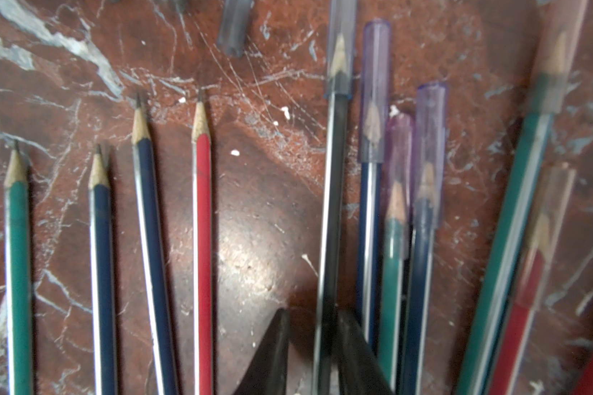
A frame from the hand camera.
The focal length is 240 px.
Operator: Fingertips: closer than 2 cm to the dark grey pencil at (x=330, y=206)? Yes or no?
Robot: No
